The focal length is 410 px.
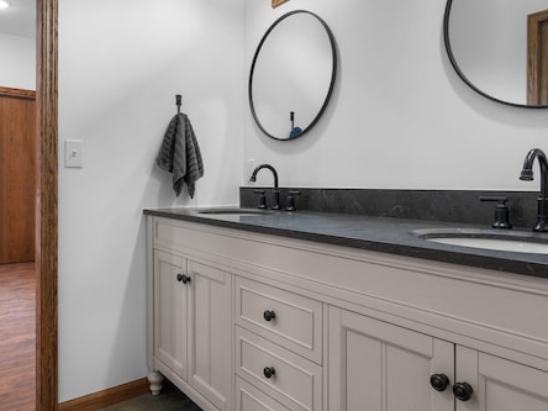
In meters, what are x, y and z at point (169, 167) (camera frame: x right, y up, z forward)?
(-0.51, 0.19, 1.97)

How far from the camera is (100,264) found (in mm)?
1841

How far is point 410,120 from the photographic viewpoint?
156 cm

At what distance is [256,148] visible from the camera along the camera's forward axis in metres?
2.27

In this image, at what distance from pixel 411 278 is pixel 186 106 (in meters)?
1.54

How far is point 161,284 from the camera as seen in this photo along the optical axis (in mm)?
1897

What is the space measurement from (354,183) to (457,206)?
1.47ft

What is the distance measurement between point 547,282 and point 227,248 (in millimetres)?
972

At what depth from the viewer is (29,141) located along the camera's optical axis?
15.0ft

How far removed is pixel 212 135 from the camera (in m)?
2.21

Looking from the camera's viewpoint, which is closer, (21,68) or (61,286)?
(61,286)

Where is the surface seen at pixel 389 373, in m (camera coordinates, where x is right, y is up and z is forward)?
(0.26, -0.38, 0.98)

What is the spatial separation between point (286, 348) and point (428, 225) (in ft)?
1.97

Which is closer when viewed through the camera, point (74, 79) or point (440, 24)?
point (440, 24)

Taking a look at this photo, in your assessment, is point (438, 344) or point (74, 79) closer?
point (438, 344)

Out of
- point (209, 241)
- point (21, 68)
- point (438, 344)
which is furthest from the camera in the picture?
point (21, 68)

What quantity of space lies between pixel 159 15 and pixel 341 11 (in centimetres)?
89

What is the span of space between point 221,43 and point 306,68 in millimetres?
564

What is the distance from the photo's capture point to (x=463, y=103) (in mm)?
1417

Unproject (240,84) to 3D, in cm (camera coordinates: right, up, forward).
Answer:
(-19, 69, 230)

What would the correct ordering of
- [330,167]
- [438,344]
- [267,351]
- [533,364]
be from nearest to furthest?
[533,364], [438,344], [267,351], [330,167]

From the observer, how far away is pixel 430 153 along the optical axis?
1.51 meters

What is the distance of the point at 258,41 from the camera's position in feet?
7.28
